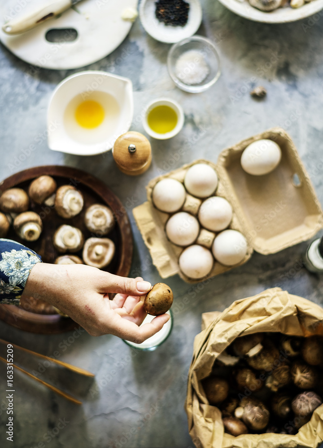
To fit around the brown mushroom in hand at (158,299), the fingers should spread 1.5 inches.
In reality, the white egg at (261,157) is 1.8 inches wide.
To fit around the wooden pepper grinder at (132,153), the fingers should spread 2.3 inches.
